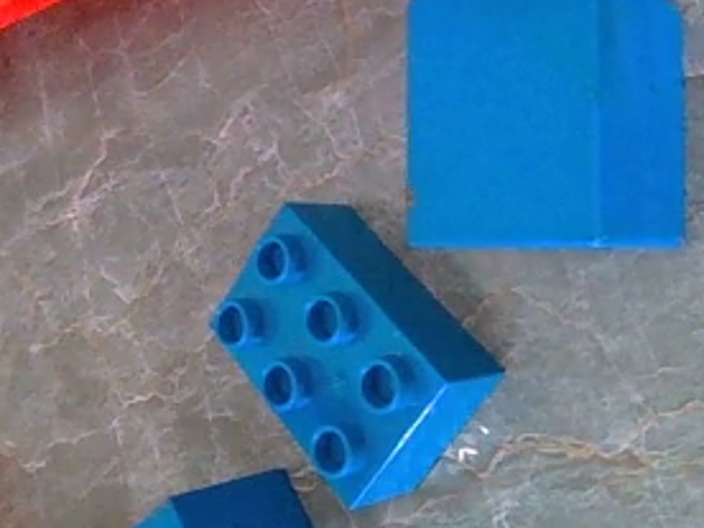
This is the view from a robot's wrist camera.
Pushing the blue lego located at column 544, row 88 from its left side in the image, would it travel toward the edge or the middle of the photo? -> The edge
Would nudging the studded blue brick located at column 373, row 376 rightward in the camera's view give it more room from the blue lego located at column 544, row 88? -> No
